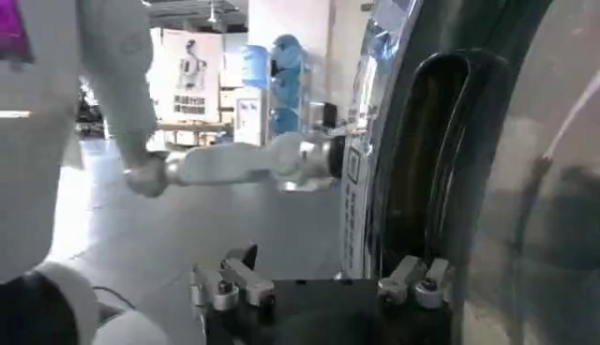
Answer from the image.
Relative to the camera, point 31,217 sits at a depth of 32 cm.
The estimated depth of point 45,248 from the camera is 35 cm.
Of point 43,327 and point 29,133, the camera is closer to point 29,133.
The camera sees point 31,199 at a depth of 32 cm.
The distance from the camera to point 58,148 is 33 cm.
A string stretched from point 29,133 to point 43,327 would measure 23 cm.
Seen from the camera, point 43,295 lies at a depth of 37 cm.
